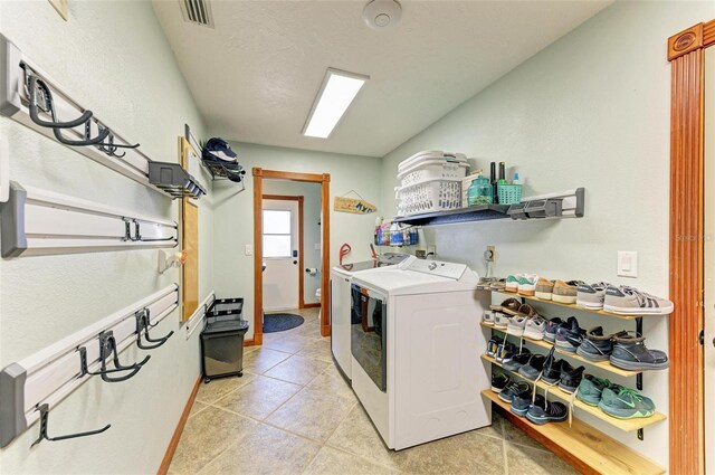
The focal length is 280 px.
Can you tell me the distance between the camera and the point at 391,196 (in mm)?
3785

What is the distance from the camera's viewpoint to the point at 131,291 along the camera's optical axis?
3.90 ft

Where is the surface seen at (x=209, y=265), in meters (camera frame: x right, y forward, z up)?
(-1.57, 3.01, -0.30)

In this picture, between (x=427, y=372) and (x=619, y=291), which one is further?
(x=427, y=372)

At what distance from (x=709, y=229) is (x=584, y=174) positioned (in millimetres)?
553

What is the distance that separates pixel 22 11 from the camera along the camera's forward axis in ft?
2.14

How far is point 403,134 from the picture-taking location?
320 centimetres

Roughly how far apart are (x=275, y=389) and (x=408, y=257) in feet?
5.47

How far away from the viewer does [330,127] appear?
3000mm

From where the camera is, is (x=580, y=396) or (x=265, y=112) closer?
(x=580, y=396)

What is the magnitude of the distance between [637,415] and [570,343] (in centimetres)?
35

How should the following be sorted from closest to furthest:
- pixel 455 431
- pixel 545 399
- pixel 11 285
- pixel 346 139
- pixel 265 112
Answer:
pixel 11 285 → pixel 545 399 → pixel 455 431 → pixel 265 112 → pixel 346 139

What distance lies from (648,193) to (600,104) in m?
0.54

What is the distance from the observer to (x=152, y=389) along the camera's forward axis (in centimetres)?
142

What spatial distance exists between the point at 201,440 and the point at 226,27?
8.29 ft

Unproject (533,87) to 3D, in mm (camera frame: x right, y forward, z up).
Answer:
(1147, 1850, 976)

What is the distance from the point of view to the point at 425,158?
225cm

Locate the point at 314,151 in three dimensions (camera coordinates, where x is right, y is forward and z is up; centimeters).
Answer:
(-57, 378, 115)

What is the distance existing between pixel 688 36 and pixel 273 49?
204 centimetres

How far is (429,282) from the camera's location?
1827 mm

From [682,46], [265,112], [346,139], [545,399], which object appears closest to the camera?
[682,46]

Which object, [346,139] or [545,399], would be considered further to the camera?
[346,139]

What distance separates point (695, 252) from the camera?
118cm
